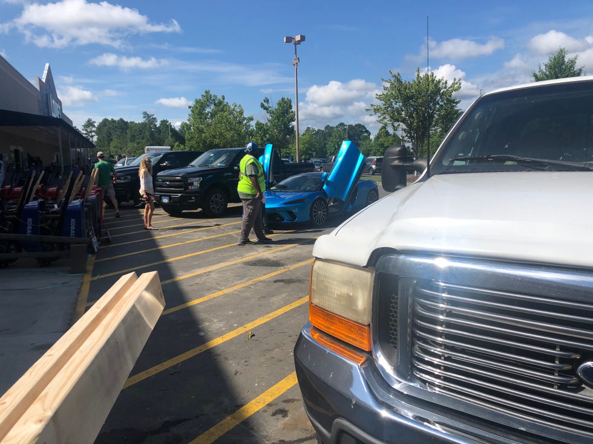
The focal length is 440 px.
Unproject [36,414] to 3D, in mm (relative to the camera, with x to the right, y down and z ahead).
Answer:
(-843, 624, 1432)

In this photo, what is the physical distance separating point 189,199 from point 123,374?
33.3ft

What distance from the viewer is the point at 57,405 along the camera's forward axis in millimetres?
1467

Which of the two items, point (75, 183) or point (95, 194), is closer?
point (75, 183)

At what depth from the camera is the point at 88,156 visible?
41000mm

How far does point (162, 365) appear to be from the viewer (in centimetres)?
363

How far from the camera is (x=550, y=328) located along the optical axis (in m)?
1.29

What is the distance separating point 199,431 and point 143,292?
3.07 ft

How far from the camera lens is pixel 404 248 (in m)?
1.56

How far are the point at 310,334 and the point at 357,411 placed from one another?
496mm

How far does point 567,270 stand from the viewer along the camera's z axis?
1.27 meters

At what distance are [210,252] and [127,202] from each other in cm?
958

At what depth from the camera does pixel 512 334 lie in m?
1.36

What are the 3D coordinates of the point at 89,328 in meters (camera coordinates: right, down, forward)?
(-1.06, 0.55, 2.27)

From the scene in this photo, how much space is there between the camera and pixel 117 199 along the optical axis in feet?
49.3

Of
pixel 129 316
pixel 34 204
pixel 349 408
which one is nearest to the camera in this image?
pixel 349 408

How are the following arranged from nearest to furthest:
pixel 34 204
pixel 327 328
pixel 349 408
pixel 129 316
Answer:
pixel 349 408 → pixel 327 328 → pixel 129 316 → pixel 34 204

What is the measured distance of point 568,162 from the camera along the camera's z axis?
2709 millimetres

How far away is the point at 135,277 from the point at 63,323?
6.32 feet

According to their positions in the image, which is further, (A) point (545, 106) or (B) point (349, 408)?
(A) point (545, 106)

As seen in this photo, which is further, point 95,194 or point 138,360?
point 95,194

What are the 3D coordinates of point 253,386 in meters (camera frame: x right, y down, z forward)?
(-0.32, 1.22, 3.27)

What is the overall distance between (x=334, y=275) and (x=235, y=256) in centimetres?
581
